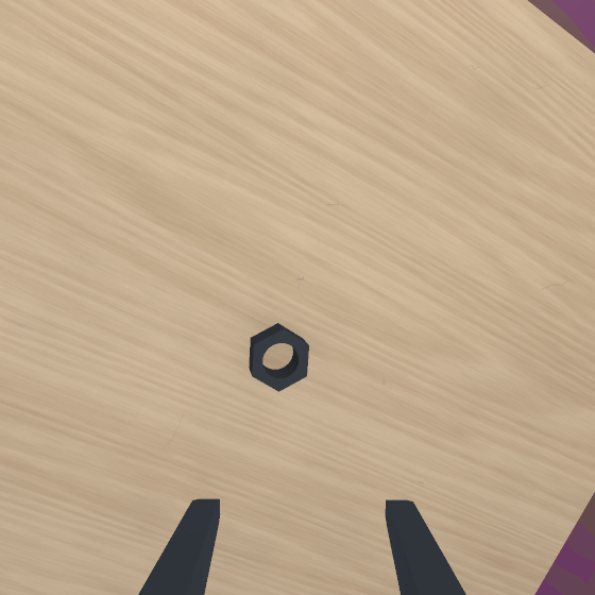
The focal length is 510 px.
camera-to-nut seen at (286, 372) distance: 18.1 cm.
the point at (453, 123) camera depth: 18.3 cm.
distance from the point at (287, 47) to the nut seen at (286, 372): 10.9 cm.
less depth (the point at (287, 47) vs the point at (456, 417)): The point at (287, 47).
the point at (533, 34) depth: 18.4 cm.
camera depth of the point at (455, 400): 20.3 cm.
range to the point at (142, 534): 18.7 cm.
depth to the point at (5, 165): 15.7 cm.
